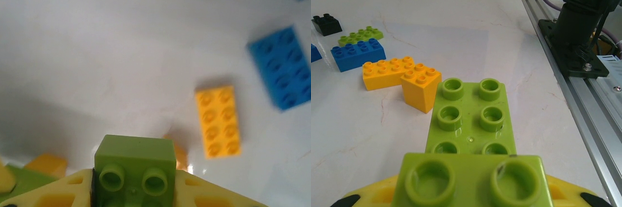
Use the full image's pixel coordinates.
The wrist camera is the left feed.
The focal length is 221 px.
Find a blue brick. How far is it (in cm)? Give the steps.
Location: (283, 67)
Opposite edges: (269, 35), (299, 104)
Size in the image = sqrt((299 - 269)**2 + (104 - 35)**2) = 75 px
Physical size ~ 6.2 cm
Depth = focal length * physical size / size in the image = 221 * 6.2 / 75 = 18.3 cm
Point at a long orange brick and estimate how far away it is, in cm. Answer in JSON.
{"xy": [219, 121], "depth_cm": 19.5}
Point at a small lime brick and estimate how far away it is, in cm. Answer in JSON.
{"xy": [134, 183], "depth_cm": 8.5}
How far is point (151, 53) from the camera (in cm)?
21.5
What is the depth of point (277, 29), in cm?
18.9
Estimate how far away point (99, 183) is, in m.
0.083
